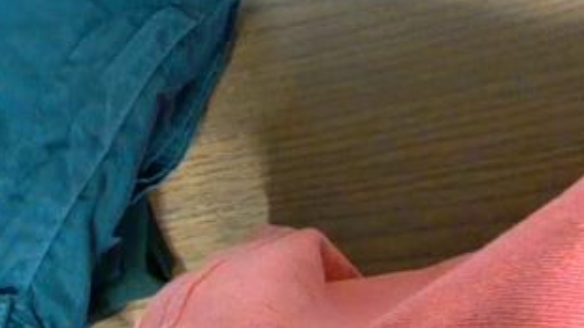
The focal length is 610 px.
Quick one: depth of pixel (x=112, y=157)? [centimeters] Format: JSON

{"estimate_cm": 22.9}

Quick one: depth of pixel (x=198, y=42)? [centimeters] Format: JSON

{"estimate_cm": 24.9}

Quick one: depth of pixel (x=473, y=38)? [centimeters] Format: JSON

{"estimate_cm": 32.3}

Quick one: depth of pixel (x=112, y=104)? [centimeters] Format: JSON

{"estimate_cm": 22.8}

